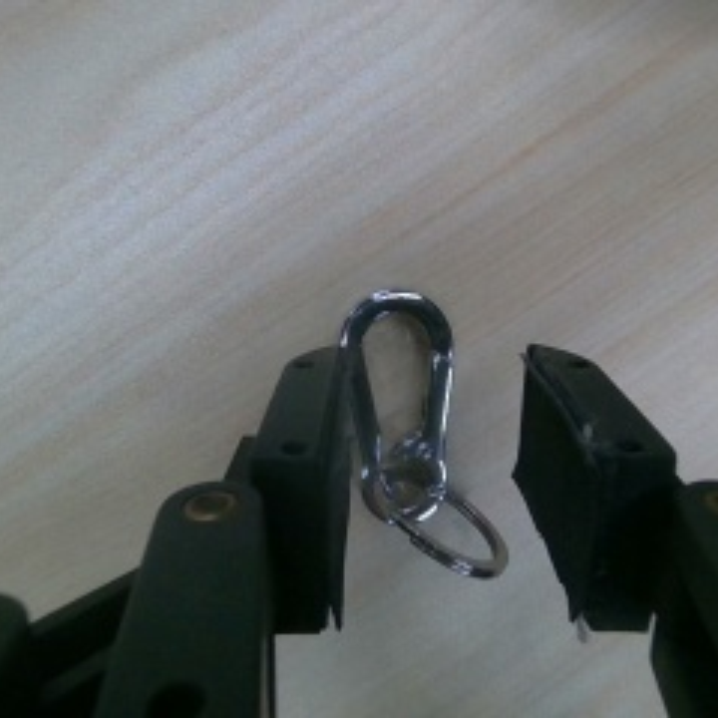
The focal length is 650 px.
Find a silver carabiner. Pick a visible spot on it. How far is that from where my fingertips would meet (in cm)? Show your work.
Where the fingertips would meet: at (429, 402), depth ≈ 11.4 cm
Silver carabiner: at (408, 492), depth ≈ 14.0 cm
Ahead = object depth - fingertip depth = 14.0 - 11.4 = 2.6 cm
Right of the fingertips ≈ -0.2 cm
Down from the fingertips ≈ 2.1 cm
Total distance = √(ahead² + right² + down²) = √(2.6² + (-0.2)² + 2.1²) = 3.3 cm
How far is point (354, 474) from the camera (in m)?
0.131
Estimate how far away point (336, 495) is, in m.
0.085
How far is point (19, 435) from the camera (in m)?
0.126
